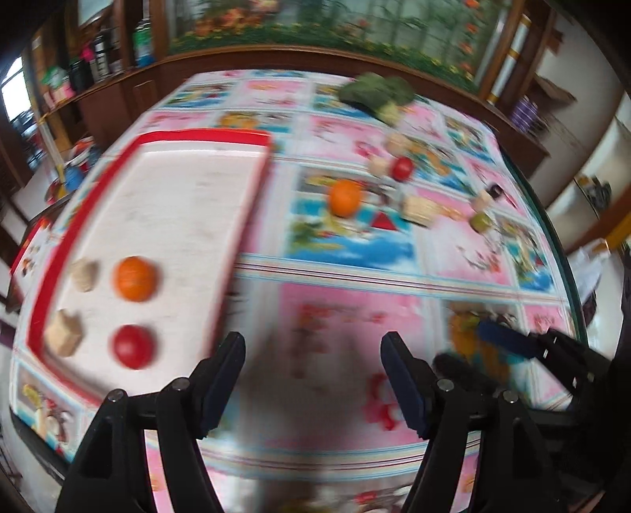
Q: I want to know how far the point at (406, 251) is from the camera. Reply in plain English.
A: About 0.218 meters.
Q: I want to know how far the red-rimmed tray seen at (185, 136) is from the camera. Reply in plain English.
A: About 0.239 meters.
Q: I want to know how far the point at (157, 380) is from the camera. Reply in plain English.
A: About 0.134 meters.
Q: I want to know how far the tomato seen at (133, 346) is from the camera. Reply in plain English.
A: About 0.121 meters.
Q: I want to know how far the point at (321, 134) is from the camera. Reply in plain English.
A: About 0.300 meters.
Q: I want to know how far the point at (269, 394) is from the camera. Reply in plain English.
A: About 0.146 meters.
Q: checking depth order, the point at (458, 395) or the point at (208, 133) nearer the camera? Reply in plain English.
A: That would be the point at (458, 395).
